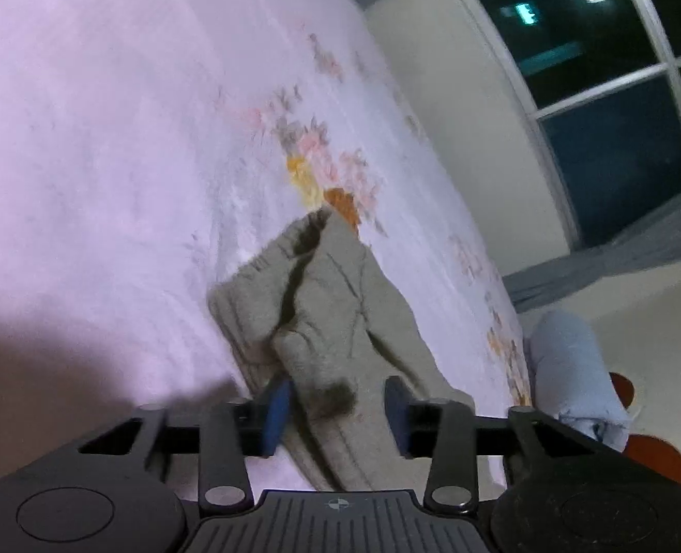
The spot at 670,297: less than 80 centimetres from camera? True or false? False
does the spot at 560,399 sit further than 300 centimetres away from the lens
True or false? False
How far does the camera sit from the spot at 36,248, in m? 0.108 metres
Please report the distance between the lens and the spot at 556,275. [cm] 176.8 centimetres
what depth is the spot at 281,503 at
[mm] 60 millimetres
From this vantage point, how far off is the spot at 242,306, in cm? 18.8 centimetres
